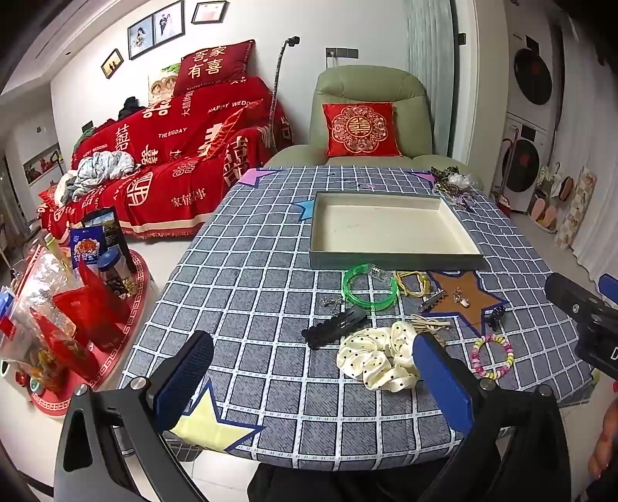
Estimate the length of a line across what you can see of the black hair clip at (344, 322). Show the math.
True span ≈ 8.3 cm
Edge pixels: (305, 342), (367, 312)
Span in pixels = √((367 − 305)² + (342 − 312)²) = 69 px
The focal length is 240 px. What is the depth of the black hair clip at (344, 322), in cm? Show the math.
Distance = focal length × true span ÷ span in pixels = 240 × 8.3 ÷ 69 = 28.9 cm
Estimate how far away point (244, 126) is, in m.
1.09
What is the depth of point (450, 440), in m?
0.16
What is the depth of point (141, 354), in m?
0.24
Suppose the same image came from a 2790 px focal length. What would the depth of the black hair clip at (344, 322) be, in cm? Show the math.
Distance = focal length × true span ÷ span in pixels = 2790 × 8.3 ÷ 69 = 335.6 cm
